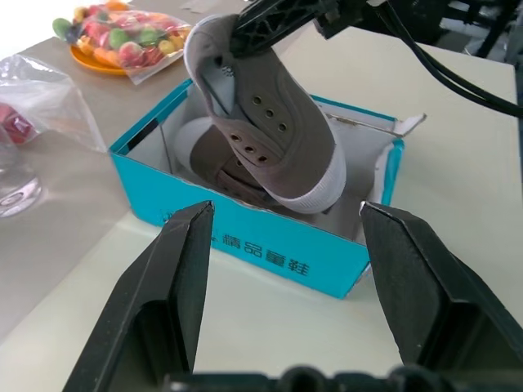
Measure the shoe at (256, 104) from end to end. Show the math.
Real size ~ 14.5 cm
Edge pixels: (196, 26), (332, 203)
Apparent size = sqrt((332 - 196)**2 + (203 - 26)**2) = 223 px
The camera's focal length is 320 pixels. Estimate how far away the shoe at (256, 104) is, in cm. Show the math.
Depth = focal length * real size / apparent size = 320 * 14.5 / 223 = 20.8 cm
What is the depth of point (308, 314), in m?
0.242
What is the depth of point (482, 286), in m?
0.061
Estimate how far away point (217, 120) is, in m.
0.192
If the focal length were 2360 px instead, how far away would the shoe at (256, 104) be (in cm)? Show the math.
Depth = focal length * real size / apparent size = 2360 * 14.5 / 223 = 153.5 cm
